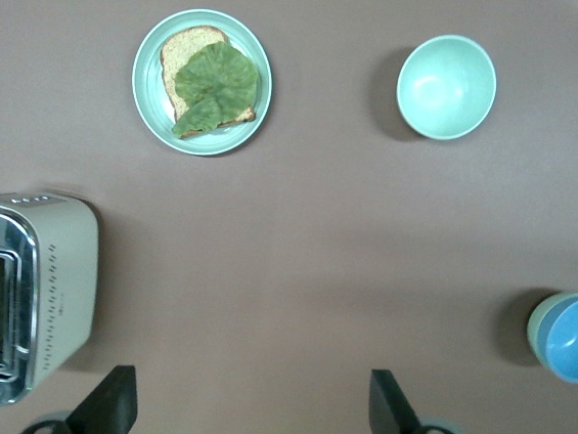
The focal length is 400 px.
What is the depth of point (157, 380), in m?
0.671
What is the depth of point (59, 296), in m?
0.511
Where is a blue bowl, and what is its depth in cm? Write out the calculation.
Position in the image: (574, 337)
Endpoints: (564, 292), (564, 380)
Apparent size = 380 - 292 = 88 px
True size ≈ 13.2 cm
Depth = focal length · true size / apparent size = 400 · 13.2 / 88 = 60.0 cm
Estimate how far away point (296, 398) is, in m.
0.677
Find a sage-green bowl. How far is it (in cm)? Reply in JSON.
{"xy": [536, 329], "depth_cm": 61.1}
